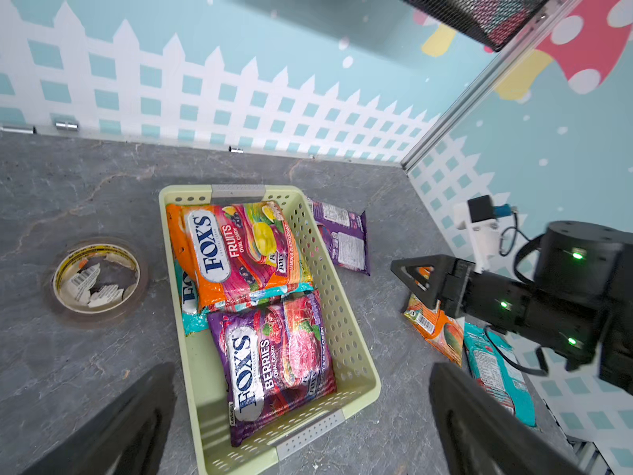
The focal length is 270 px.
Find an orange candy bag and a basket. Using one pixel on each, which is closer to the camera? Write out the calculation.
Orange candy bag: at (233, 244), depth ≈ 33.3 cm
Basket: at (281, 437), depth ≈ 25.9 cm
Depths: 25.9 < 33.3
Answer: basket
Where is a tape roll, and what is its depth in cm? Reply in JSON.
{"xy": [72, 312], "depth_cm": 28.2}
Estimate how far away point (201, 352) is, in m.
0.33
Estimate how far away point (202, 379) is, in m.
0.31
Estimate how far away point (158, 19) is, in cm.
36.3
